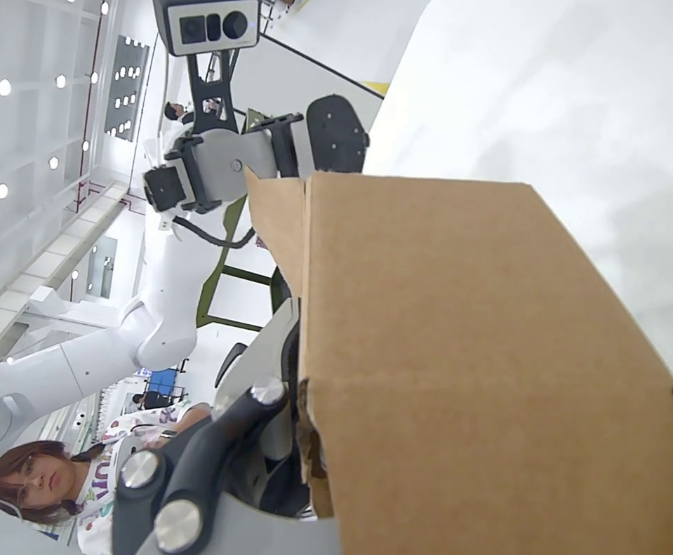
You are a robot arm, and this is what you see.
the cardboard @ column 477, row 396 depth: 65 mm
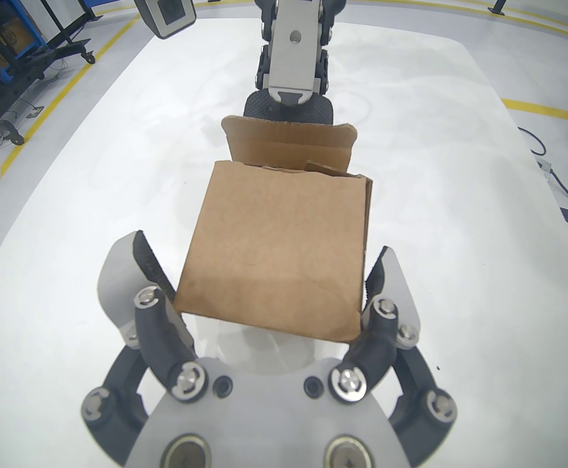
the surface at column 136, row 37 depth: 1795 mm
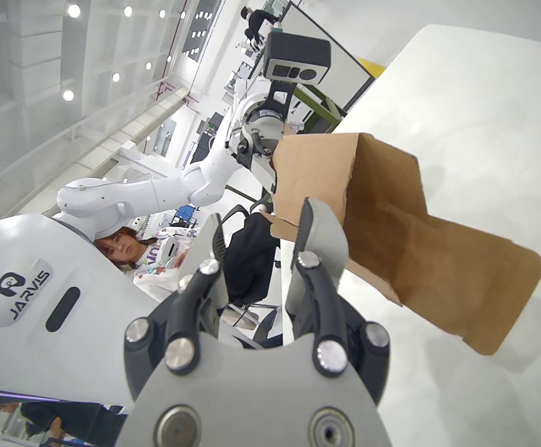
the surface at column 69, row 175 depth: 4397 mm
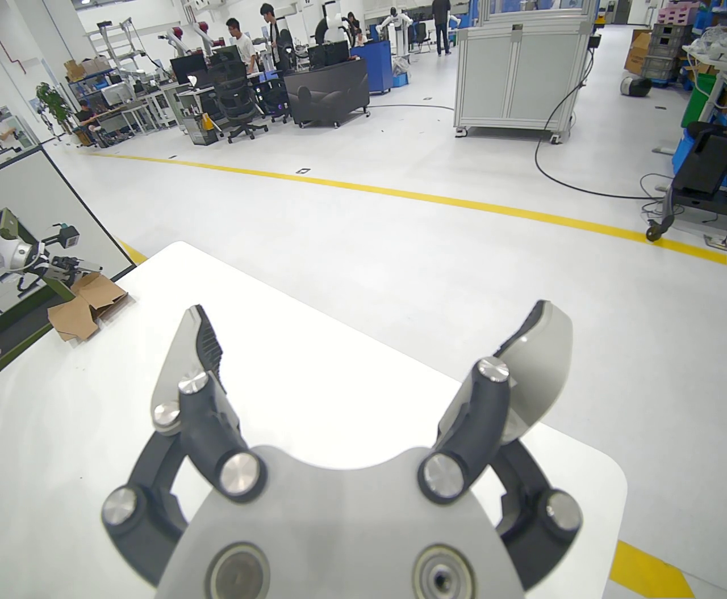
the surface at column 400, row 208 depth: 1866 mm
